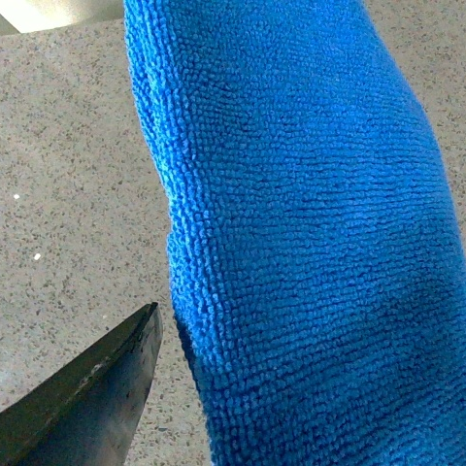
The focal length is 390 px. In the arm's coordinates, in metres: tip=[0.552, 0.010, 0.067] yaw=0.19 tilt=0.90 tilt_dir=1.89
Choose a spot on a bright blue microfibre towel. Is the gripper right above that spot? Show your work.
Bright blue microfibre towel: pixel (323, 298)
Where the gripper would land: (311, 320)
Offset right in the image ≈ 0.003 m
Offset up in the image ≈ 0.005 m
Image right, in the arm's axes = (cos(yaw), sin(yaw)) = (cos(0.19), sin(0.19)) = (0.982, 0.189)
Image up, in the arm's axes = (-sin(yaw), cos(yaw)) = (-0.189, 0.982)
Move = offset right × image right + offset up × image up = 0.003 × (0.982, 0.189) + 0.005 × (-0.189, 0.982) = (0.002, 0.005) m
New position = tip + move = (0.552, 0.010) + (0.002, 0.005) = (0.554, 0.015) m
Length of the move = √(0.002² + 0.005²) = 0.005 m
Lined up (within 0.02 m)? 0.005 < 0.02, so yes
